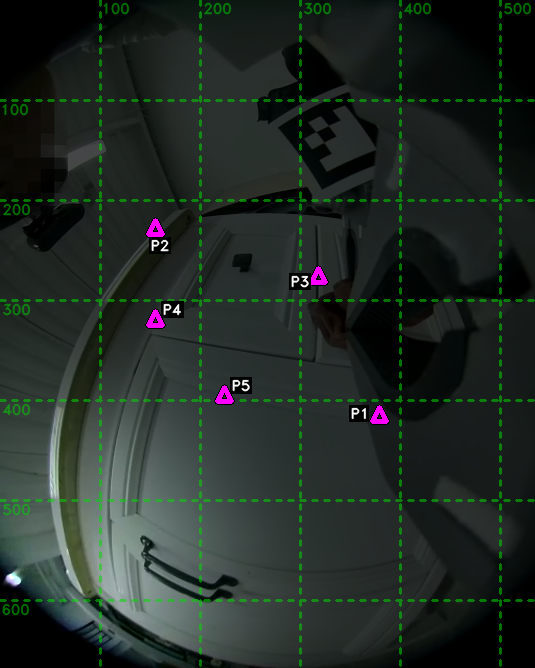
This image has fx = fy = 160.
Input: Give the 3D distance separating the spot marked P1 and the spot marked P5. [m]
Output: approx. 0.147 metres
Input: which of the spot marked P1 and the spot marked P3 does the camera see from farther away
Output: the spot marked P3
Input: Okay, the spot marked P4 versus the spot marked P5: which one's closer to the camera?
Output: the spot marked P5
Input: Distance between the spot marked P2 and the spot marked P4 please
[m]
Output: approx. 2.953 metres
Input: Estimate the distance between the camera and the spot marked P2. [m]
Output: approx. 1.953 metres
